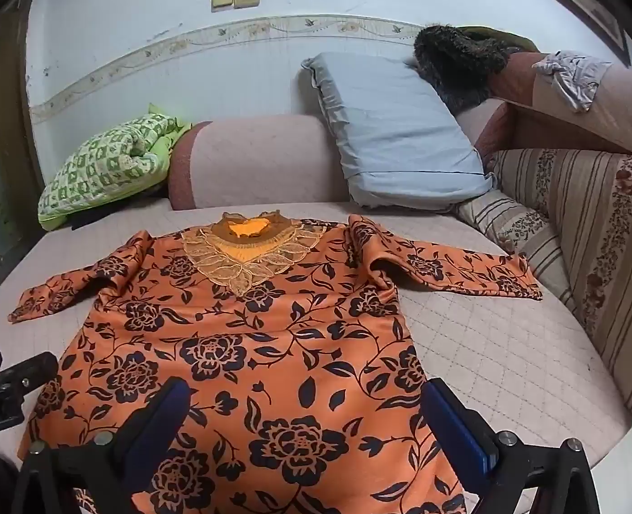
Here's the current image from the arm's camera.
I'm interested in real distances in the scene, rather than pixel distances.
distance point (254, 257) to point (94, 189):
0.617 metres
extra depth of point (224, 179) over point (388, 176):
0.131 metres
nearer item, point (350, 305) vs point (361, 465):
point (361, 465)
point (254, 257) distance to camera:
0.457 metres
